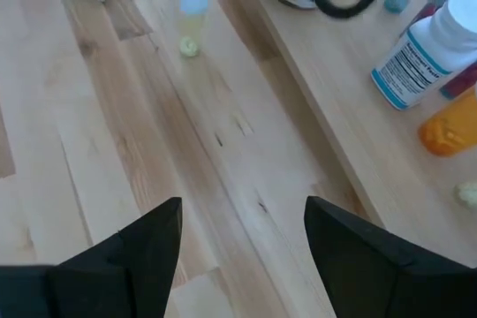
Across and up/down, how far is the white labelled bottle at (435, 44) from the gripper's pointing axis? 152 mm to the right, 63 mm up
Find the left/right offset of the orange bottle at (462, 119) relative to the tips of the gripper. 180 mm to the right
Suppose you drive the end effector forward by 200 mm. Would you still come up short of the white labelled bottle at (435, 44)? No
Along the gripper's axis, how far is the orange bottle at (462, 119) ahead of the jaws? Approx. 124 mm
